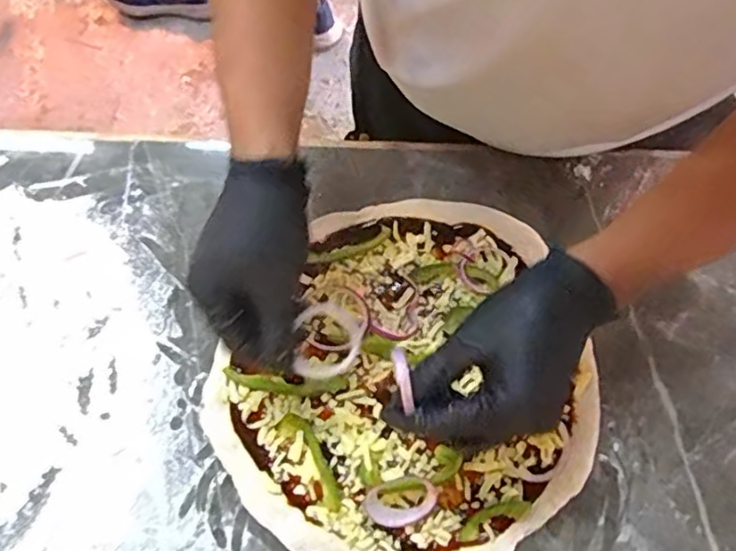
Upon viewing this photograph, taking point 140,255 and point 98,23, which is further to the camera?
point 98,23

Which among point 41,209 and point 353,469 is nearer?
point 353,469

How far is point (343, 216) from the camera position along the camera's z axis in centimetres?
54.1

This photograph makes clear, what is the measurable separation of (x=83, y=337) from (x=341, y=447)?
236mm

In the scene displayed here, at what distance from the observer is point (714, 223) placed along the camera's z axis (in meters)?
0.38

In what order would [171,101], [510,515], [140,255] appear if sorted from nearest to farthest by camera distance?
[510,515] → [140,255] → [171,101]

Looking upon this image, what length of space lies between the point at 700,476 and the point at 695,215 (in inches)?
9.40

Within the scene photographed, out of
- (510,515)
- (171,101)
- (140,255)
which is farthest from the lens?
(171,101)

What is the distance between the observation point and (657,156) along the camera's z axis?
53.1 centimetres

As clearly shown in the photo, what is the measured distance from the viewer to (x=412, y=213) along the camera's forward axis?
53.6 centimetres

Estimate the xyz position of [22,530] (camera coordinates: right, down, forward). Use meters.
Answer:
(-0.271, 0.200, 0.531)

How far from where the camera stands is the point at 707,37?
0.30 m

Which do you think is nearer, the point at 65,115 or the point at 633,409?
the point at 633,409

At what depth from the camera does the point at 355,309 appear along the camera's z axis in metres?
0.53

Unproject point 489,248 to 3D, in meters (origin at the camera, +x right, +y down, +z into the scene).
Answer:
(0.102, -0.023, 0.521)

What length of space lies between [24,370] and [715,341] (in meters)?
0.58

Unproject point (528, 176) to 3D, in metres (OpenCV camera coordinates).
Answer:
(0.143, -0.088, 0.545)

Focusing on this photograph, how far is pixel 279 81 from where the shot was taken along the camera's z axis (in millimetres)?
392

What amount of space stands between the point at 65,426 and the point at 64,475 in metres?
0.04

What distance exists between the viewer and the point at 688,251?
38.3 centimetres

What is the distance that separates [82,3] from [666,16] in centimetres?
168.6

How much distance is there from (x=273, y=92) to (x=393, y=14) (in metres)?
0.13

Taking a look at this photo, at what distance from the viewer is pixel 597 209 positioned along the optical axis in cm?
53.2
